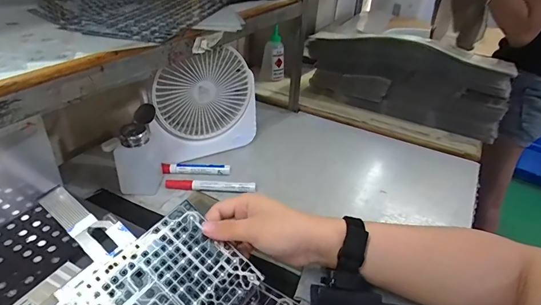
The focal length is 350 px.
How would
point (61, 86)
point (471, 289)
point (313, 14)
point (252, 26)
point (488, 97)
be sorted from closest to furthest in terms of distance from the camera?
point (61, 86) < point (471, 289) < point (252, 26) < point (488, 97) < point (313, 14)

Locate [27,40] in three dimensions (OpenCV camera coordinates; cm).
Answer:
(-23.2, -10.6, 33.7)

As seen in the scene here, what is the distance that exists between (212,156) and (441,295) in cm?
41.0

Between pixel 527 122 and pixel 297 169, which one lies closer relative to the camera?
pixel 297 169

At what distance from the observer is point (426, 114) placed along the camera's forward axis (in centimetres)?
80.5

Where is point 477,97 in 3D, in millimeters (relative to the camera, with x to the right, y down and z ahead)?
(446, -118, 763)

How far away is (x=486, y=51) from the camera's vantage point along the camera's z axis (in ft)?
4.12

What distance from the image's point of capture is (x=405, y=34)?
108.3 centimetres

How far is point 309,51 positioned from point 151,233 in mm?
631

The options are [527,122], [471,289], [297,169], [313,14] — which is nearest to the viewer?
[471,289]

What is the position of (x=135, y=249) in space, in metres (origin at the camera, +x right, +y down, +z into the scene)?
(-0.135, 0.098, 0.354)

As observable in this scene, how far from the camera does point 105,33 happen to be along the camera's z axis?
0.37 metres

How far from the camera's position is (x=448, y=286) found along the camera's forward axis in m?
0.36

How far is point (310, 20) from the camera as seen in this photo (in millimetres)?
1387

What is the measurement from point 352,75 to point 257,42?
32.8cm

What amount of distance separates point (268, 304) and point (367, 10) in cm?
165.3

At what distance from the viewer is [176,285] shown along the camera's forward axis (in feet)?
1.14

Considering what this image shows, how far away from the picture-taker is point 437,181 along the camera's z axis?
2.003 feet

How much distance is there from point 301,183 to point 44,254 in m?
0.38

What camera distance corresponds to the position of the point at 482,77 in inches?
28.68

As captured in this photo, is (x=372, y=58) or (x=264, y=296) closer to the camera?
(x=264, y=296)

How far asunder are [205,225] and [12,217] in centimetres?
30.2

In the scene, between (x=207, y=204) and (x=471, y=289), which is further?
(x=207, y=204)
